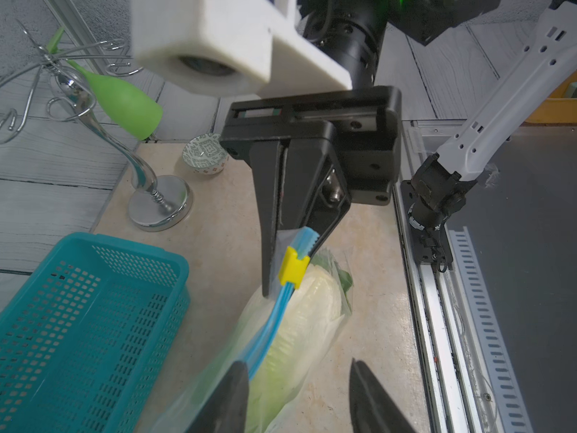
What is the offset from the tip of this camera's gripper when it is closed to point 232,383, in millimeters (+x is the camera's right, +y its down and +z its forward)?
(-20, -5, -17)

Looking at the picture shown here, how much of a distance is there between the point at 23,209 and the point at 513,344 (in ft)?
2.871

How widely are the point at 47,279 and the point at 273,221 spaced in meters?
0.480

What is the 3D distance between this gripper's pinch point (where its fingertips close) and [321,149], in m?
0.088

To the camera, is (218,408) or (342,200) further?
(342,200)

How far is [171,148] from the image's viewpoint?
66.9cm

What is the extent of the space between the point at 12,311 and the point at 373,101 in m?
0.537

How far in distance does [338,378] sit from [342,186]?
343mm

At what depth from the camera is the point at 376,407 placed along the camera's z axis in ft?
0.214

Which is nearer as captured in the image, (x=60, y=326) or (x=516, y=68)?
(x=516, y=68)

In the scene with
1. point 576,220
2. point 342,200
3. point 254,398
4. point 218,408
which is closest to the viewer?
point 218,408

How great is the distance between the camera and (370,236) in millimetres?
496

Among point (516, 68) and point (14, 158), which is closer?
point (516, 68)

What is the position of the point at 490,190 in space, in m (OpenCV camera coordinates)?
(0.441, -0.053, 0.526)

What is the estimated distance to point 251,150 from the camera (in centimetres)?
13.2

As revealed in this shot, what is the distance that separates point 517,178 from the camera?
0.538 m

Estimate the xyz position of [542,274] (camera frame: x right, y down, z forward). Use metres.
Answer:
(0.461, 0.098, 0.428)

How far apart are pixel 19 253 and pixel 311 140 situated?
0.599m

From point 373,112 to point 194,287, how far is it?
450mm

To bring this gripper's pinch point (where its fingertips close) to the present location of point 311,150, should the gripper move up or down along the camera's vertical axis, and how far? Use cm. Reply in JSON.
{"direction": "up", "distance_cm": 8.4}

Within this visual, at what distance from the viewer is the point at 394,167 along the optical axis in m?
0.139

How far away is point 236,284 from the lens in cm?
46.3

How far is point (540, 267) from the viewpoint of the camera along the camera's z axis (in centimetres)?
43.4

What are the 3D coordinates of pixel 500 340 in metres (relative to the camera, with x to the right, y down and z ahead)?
(0.345, 0.188, 0.380)

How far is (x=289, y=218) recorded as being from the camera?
11.9 centimetres

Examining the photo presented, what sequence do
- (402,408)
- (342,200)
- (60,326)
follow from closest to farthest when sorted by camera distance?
(342,200) → (402,408) → (60,326)

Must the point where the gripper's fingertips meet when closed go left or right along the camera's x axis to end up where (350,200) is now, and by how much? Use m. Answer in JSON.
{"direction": "right", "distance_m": 0.040}
